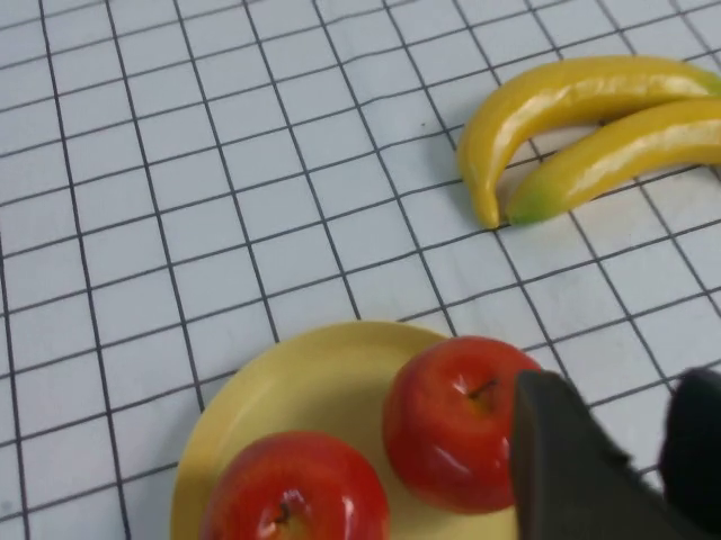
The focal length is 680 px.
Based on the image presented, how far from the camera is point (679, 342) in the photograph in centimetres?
37.1

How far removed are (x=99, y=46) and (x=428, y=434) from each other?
394 mm

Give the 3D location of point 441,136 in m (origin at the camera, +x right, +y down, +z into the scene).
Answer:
(0.055, -0.093, 0.442)

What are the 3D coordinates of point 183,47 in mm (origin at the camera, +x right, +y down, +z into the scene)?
(-126, -169, 498)

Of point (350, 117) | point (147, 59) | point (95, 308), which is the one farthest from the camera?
point (147, 59)

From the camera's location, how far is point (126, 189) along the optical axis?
0.44m

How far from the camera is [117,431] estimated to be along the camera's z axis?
1.222 feet

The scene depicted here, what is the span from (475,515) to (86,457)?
0.34 m

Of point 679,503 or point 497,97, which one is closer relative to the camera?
point 679,503

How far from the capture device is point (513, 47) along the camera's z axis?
1.548 feet

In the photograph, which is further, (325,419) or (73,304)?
(73,304)

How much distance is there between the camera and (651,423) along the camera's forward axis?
1.159 feet

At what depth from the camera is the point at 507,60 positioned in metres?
0.47

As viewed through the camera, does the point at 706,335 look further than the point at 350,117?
No

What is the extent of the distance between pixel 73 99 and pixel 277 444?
32.0 cm

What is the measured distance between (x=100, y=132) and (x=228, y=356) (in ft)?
0.63

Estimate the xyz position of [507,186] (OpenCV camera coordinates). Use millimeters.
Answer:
(94, -58, 423)

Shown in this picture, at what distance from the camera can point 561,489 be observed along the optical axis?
0.07 metres

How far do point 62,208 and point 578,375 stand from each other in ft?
1.09

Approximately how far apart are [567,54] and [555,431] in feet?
1.41

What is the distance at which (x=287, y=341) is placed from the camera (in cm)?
37.0

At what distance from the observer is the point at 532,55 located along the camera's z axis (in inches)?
18.41

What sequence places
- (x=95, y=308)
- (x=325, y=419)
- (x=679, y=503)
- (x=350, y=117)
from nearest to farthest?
(x=679, y=503), (x=325, y=419), (x=95, y=308), (x=350, y=117)
